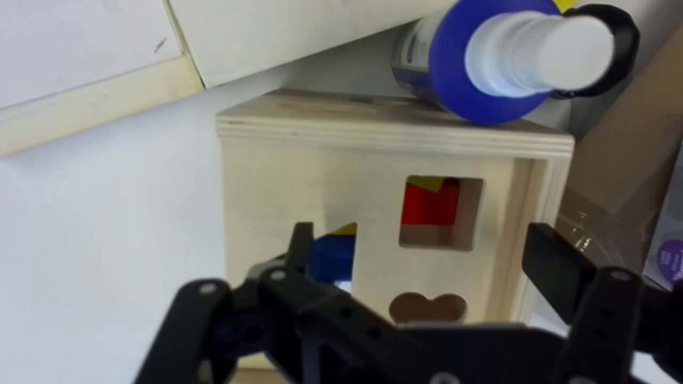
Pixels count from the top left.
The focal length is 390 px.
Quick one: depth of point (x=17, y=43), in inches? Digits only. 8.8
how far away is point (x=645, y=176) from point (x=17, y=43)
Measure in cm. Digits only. 38.7
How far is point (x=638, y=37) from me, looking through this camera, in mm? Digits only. 234
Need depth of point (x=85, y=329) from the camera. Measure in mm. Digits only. 344
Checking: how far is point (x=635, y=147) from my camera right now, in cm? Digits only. 25.1
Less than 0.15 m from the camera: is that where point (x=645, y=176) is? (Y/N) N.
